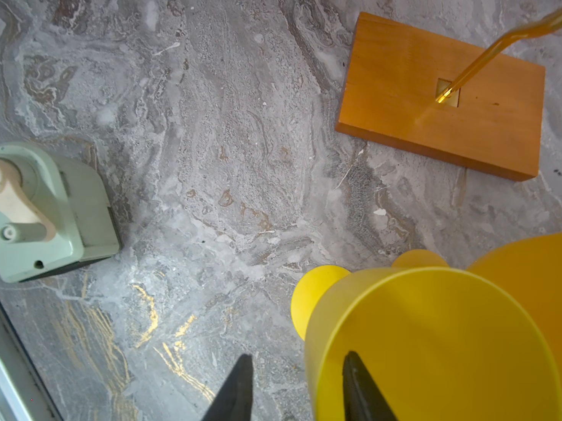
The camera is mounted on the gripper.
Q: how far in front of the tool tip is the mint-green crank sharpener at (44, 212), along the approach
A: Estimated 9.2 centimetres.
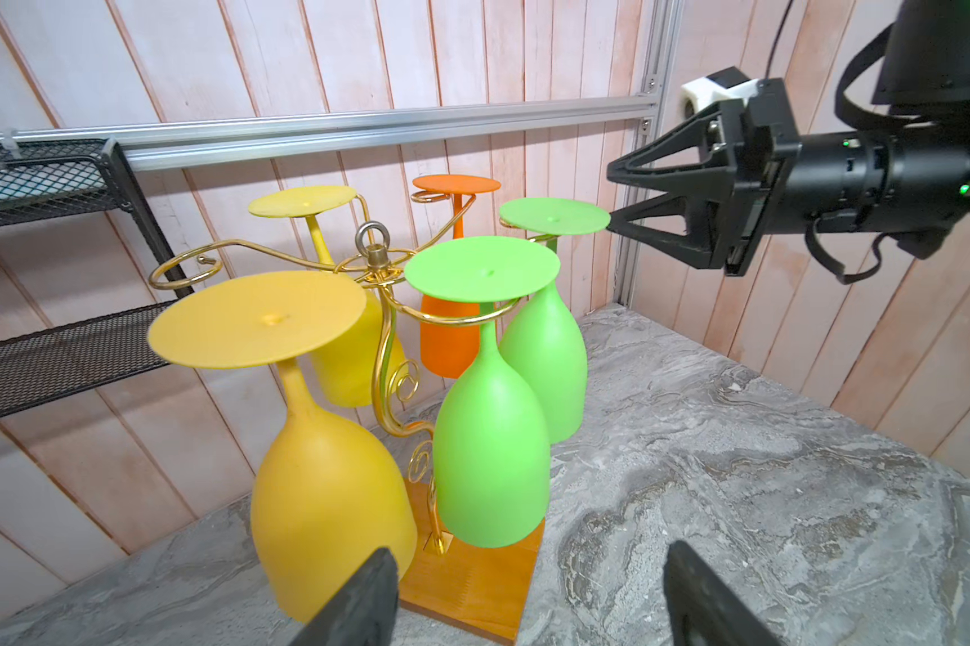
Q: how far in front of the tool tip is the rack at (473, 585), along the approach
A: Estimated 17.1 centimetres.
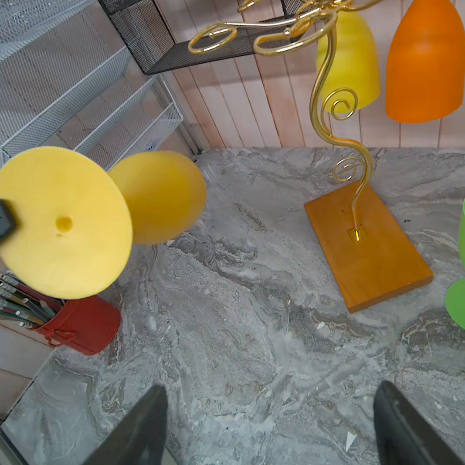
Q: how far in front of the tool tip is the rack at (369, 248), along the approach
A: Estimated 33.2 centimetres.
